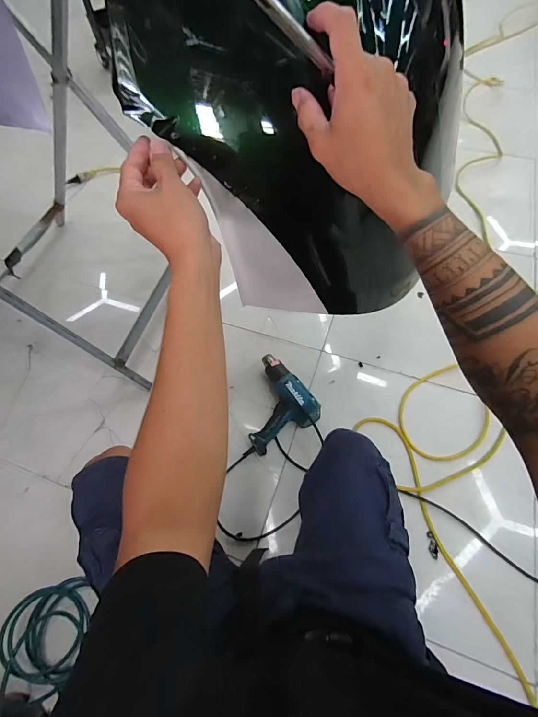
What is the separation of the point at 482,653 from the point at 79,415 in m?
1.130

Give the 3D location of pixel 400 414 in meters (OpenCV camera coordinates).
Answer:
(0.366, 0.157, 0.969)

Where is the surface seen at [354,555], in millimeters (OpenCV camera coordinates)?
(133, 307, 544)

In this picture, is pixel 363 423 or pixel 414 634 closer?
pixel 414 634

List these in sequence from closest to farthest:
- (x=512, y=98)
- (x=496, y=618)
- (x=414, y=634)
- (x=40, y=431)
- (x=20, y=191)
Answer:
(x=414, y=634), (x=496, y=618), (x=40, y=431), (x=20, y=191), (x=512, y=98)

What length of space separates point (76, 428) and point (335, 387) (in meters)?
0.765

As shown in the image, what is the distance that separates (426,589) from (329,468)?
0.399m

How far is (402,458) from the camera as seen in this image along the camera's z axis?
0.899 meters

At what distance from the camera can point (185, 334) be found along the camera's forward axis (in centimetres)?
28.8

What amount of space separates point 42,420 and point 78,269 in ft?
1.961

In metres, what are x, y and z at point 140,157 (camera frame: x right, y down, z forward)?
(-0.118, -0.186, 0.322)

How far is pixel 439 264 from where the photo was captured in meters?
0.257

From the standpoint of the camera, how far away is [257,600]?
0.465m

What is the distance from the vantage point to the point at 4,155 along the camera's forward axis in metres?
1.319

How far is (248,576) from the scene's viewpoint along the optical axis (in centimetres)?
49.0

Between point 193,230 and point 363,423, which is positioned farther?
point 363,423

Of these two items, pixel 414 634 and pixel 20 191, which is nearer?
pixel 414 634

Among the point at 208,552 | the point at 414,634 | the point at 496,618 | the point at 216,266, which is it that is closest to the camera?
the point at 208,552

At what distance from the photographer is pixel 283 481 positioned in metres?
0.886

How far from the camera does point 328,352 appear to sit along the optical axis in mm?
1063

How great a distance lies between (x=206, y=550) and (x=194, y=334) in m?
0.173

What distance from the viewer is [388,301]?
0.542 m

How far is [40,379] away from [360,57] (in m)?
1.161
